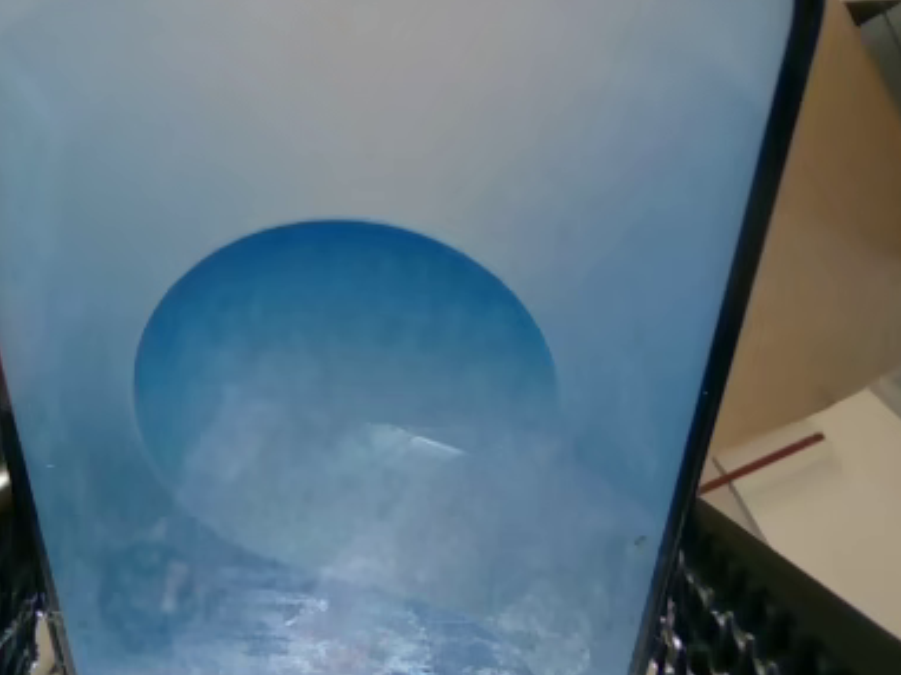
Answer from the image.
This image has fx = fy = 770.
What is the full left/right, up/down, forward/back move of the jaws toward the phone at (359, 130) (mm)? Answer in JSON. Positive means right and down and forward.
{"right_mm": 1, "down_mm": -53, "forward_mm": -4}
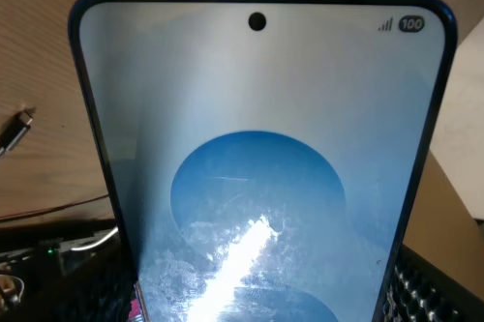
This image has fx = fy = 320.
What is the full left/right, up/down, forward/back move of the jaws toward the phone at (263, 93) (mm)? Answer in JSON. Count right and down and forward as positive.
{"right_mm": 1, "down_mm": -53, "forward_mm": -5}
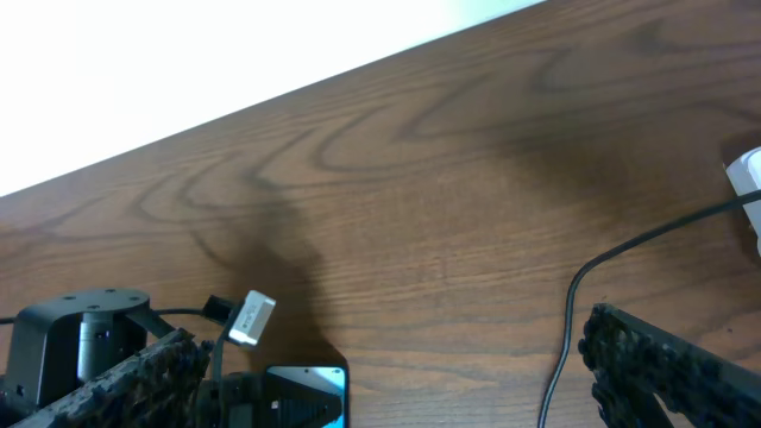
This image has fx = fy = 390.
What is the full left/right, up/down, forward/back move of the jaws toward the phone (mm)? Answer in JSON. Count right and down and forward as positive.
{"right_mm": -49, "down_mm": 212, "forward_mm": 183}
